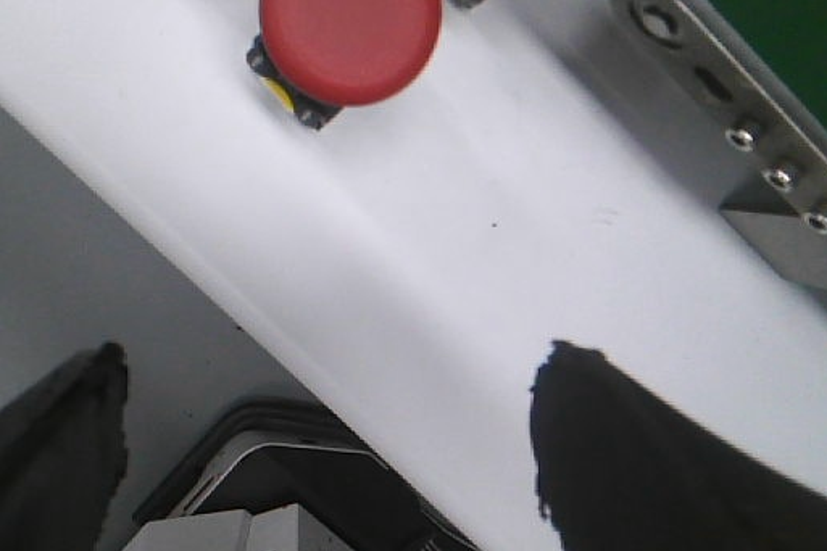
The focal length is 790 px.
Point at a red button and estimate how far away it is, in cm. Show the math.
Pixel: (350, 5)
Endpoints: (260, 11), (440, 11)
Size in pixels = 440 − 260 = 180 px
Real size ≈ 3.8 cm
Depth = focal length × real size ÷ size in pixels = 790 × 3.8 ÷ 180 = 16.7 cm
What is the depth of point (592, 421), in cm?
10.5
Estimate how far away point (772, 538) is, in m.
0.068
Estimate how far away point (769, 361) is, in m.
0.257
